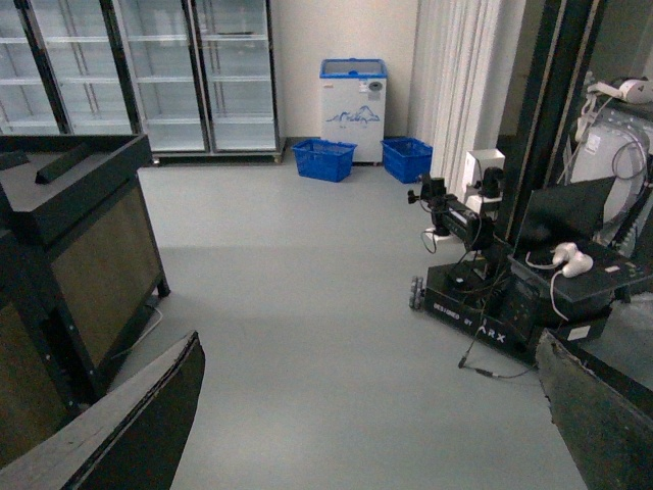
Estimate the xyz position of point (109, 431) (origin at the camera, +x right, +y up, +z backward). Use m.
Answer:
(-0.037, -0.031, -0.068)

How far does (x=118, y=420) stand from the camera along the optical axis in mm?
70

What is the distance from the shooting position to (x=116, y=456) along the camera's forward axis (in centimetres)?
7.0

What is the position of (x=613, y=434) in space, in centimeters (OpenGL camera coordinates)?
(5.4, -3.4, -7.5)

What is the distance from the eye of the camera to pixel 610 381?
3.07 inches

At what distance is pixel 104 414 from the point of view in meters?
0.071

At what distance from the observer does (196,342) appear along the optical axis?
99 millimetres

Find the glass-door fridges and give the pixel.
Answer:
(144, 71)

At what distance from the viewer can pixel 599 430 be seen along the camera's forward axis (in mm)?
79

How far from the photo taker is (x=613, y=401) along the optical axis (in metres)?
0.074

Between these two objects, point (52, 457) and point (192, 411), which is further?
point (192, 411)

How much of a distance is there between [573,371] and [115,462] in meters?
0.091

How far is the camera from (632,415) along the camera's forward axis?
0.071 m

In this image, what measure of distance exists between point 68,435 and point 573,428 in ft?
0.320

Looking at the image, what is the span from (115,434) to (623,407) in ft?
0.295

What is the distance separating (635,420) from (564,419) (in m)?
0.020
